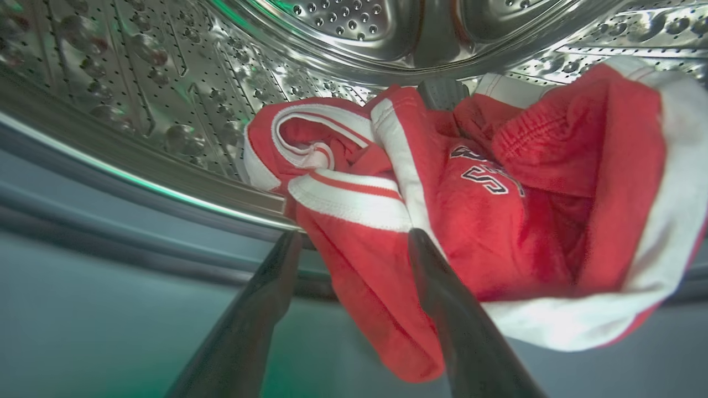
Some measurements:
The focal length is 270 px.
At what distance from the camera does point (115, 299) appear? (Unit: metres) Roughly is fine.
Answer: 0.10m
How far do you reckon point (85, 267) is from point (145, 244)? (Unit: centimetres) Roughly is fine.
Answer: 2cm
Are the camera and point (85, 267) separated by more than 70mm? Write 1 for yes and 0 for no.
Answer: 1
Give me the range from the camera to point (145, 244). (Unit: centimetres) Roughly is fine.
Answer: 11cm
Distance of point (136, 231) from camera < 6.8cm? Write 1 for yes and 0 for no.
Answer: 0
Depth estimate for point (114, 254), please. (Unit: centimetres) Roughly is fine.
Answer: 10cm
